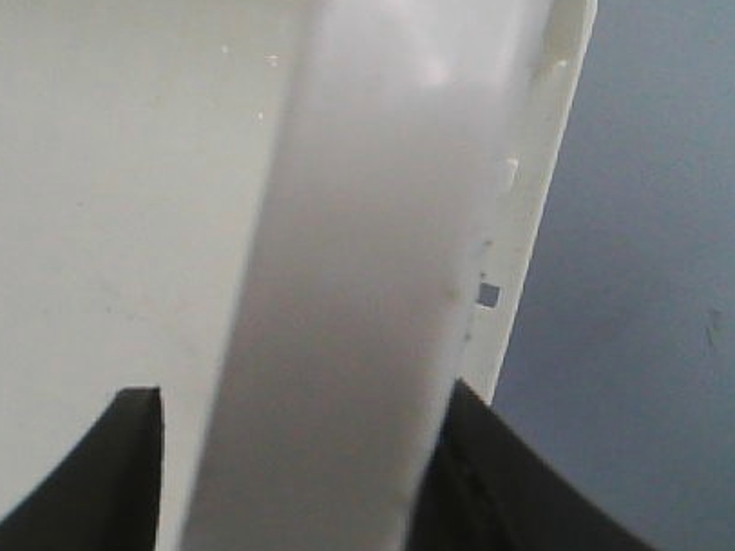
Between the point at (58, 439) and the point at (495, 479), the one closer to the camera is the point at (495, 479).
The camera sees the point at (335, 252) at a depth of 86 mm.
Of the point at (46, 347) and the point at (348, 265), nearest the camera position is the point at (348, 265).
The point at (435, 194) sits 85 mm from the camera.
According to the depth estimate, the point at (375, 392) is 90 mm from the camera.
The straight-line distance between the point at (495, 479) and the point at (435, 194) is 31 mm.
